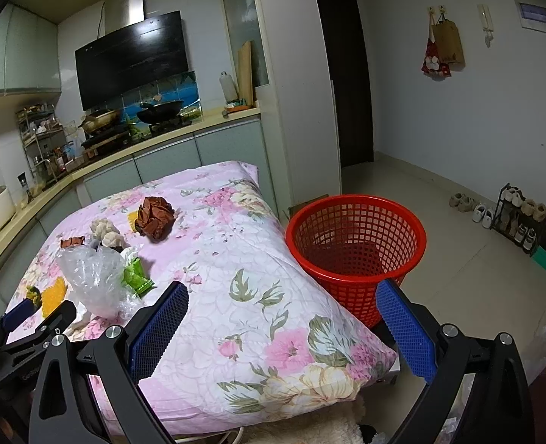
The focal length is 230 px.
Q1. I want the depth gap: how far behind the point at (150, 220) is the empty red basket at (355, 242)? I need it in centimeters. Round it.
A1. It's 9 cm deeper.

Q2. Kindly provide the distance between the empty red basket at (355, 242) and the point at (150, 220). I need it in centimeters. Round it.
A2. Just about 37 cm.

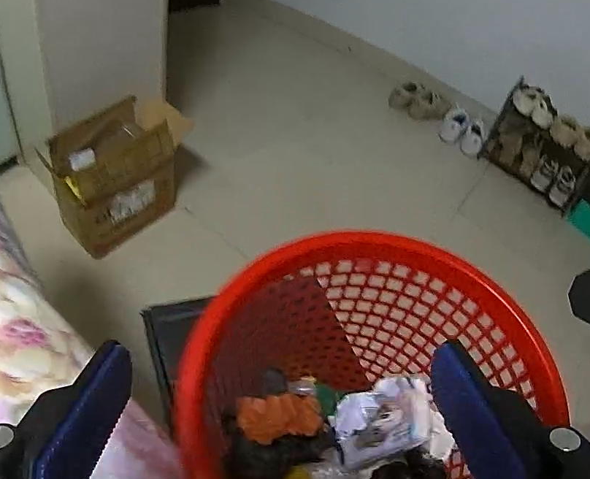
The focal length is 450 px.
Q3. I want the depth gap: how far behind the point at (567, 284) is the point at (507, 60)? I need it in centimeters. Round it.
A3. It's 28 cm deeper.

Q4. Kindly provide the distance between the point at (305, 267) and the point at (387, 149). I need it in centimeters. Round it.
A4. Just about 130 cm.

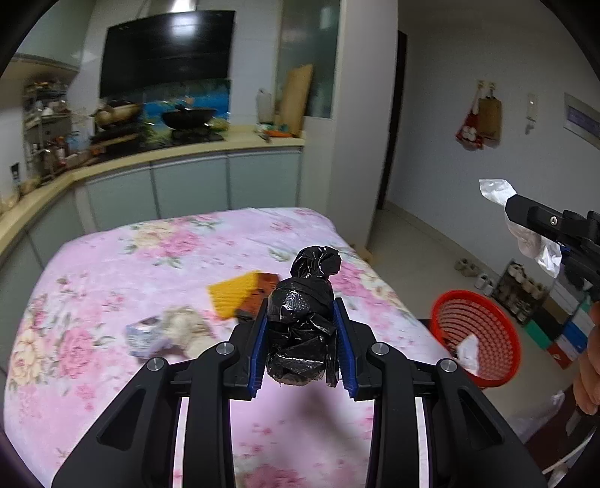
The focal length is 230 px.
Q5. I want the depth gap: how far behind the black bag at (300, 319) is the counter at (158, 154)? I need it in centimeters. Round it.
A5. It's 72 cm deeper.

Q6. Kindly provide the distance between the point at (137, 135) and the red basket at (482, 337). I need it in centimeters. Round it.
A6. Just about 146 cm.

